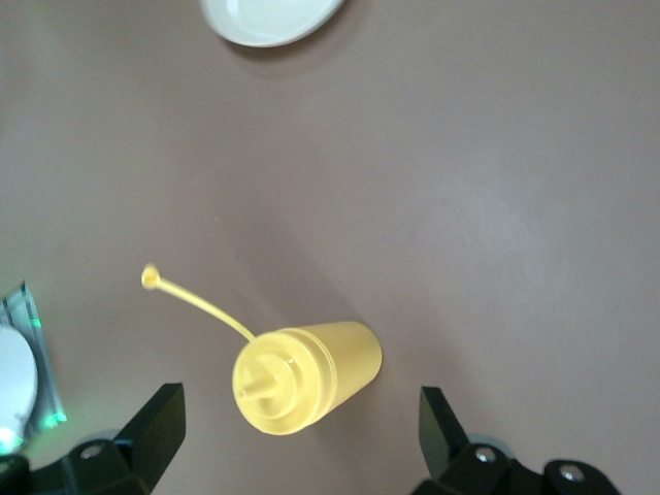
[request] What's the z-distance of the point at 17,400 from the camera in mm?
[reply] approximately 502 millimeters
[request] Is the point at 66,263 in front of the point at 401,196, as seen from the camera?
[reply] nope
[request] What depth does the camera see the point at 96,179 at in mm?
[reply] approximately 539 millimeters
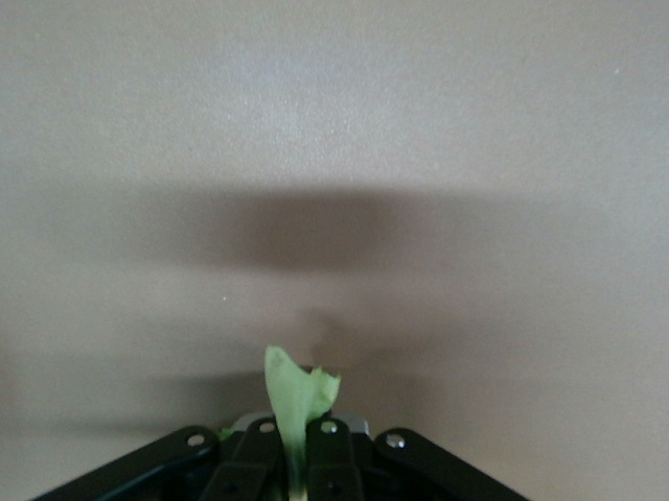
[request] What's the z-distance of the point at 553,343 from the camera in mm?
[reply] approximately 161 millimeters
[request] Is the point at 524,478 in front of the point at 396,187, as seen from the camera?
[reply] nope
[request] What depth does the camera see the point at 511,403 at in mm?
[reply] approximately 166 millimeters
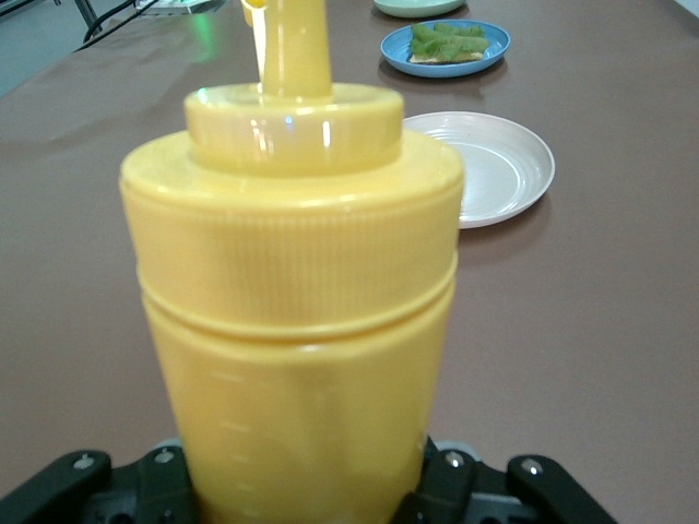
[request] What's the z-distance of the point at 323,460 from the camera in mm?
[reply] approximately 89 millimeters
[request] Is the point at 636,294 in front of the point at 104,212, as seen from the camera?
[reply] yep
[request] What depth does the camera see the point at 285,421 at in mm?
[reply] approximately 85 millimeters
